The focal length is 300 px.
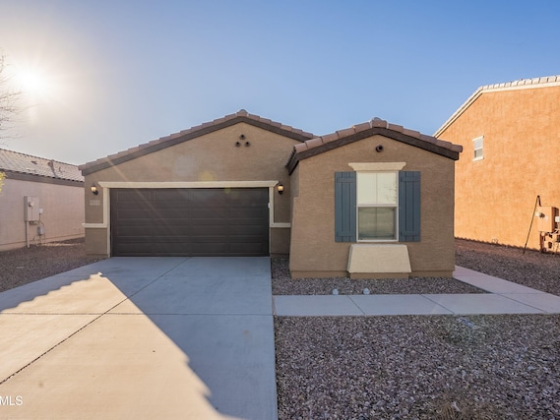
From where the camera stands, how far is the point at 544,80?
11.0 m

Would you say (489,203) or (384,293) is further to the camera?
(489,203)

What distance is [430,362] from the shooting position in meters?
3.34

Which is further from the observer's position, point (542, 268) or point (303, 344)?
point (542, 268)

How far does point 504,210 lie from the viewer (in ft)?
41.5

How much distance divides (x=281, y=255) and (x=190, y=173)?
408cm

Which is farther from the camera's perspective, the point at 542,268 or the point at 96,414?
the point at 542,268

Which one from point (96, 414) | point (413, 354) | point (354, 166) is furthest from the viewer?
point (354, 166)

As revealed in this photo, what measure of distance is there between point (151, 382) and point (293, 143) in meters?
8.36

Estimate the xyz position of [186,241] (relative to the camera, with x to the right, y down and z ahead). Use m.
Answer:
(-3.17, 1.06, 9.95)

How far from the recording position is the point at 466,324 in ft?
14.5

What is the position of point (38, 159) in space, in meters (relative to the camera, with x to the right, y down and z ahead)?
(-13.27, -2.77, 15.86)

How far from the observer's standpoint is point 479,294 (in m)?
5.90

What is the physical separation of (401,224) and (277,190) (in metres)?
4.18

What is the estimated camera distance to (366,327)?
4.25 m

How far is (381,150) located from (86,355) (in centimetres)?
658

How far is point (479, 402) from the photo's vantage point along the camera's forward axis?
2.69 m

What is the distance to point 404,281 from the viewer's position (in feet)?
22.0

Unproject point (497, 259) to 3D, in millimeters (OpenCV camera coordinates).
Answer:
(6855, 1553, 9787)

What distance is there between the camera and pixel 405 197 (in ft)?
22.9

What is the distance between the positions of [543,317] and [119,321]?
21.0ft

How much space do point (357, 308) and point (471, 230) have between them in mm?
12332

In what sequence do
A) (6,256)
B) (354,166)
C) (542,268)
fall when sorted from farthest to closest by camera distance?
(6,256)
(542,268)
(354,166)
